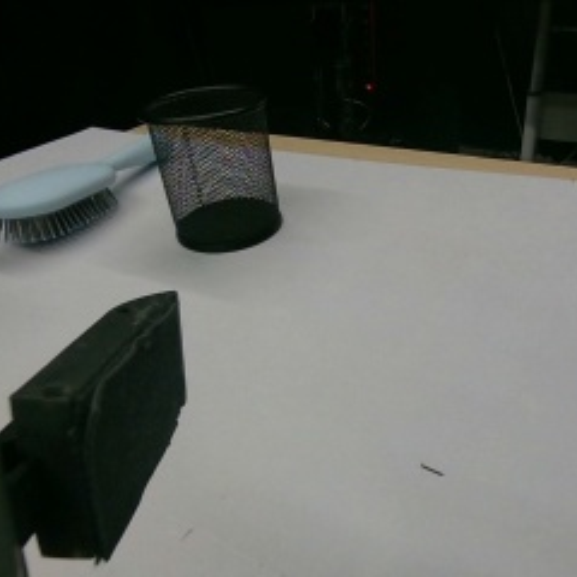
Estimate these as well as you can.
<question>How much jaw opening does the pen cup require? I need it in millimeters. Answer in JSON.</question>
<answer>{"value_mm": 75}</answer>
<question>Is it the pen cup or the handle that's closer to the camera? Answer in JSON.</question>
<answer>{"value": "pen cup"}</answer>
